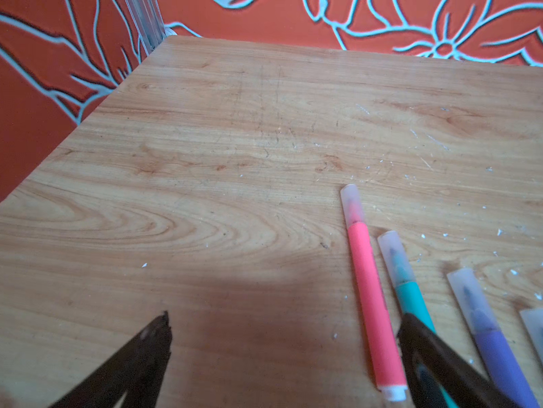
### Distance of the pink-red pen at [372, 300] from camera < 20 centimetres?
yes

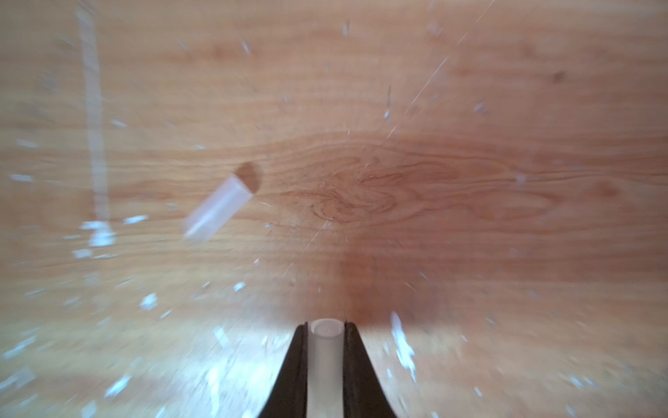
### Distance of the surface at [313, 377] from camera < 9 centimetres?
yes

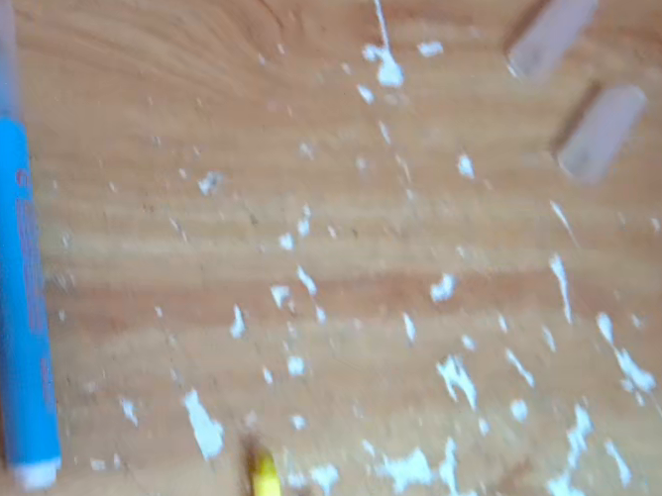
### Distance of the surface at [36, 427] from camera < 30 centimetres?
yes

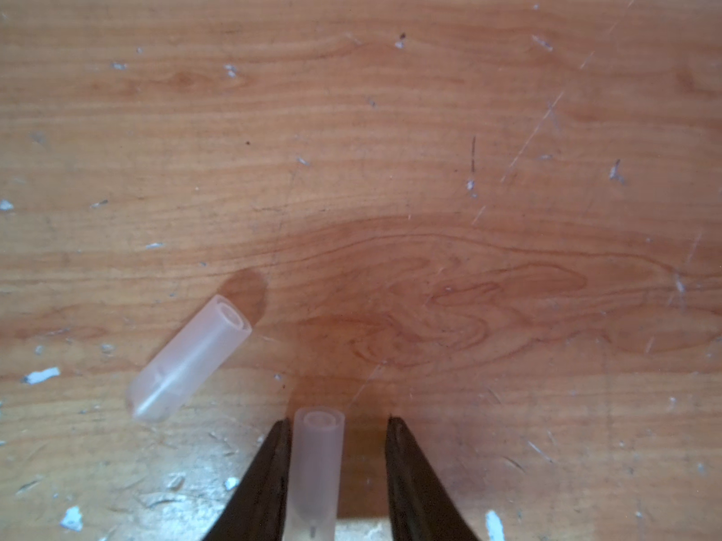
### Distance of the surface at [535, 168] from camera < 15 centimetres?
yes

